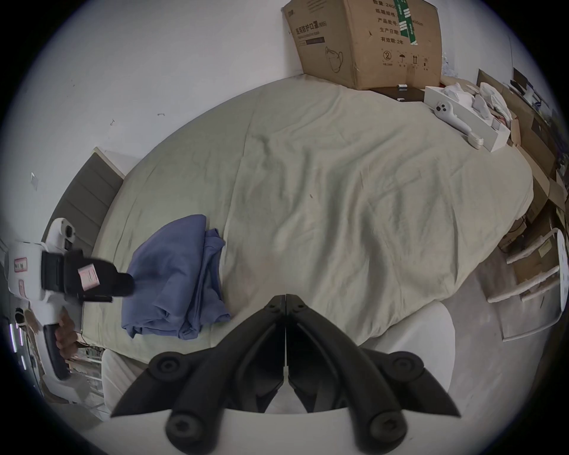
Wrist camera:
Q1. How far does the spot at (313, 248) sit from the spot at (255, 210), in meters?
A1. 0.110 m

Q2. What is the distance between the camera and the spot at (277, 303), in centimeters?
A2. 9.2 cm

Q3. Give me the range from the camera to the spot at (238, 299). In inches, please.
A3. 7.5 in

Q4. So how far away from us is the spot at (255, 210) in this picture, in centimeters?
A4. 25.4 cm

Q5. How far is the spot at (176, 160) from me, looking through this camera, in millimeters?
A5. 493 mm

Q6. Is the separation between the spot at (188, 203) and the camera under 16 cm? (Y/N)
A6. N

